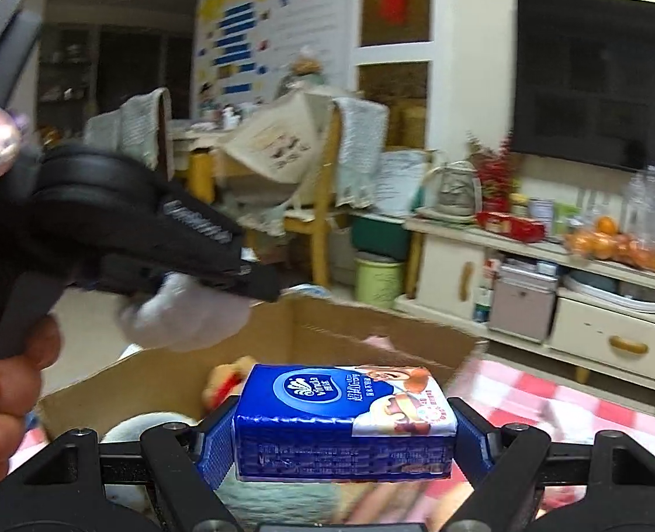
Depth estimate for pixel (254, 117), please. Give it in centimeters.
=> 153.2 cm
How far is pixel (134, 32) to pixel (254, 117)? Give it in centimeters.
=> 307.5 cm
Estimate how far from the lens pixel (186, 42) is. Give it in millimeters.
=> 3705 mm
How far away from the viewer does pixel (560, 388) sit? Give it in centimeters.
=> 45.5 cm
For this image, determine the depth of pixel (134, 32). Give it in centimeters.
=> 351.8 cm
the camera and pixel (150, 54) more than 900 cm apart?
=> no
